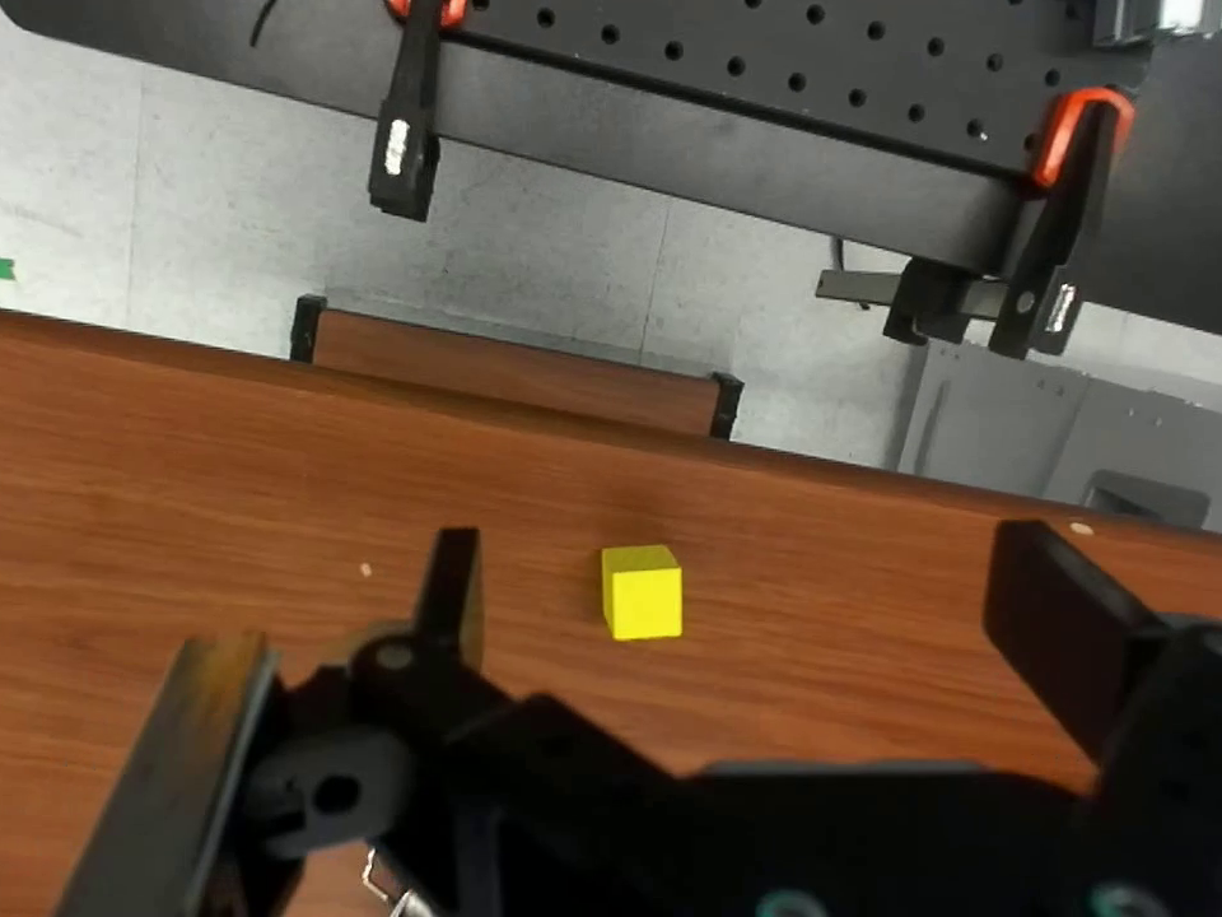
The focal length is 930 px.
<question>I need the width of the yellow block. Tell me briefly.</question>
<answer>About 34 mm.</answer>
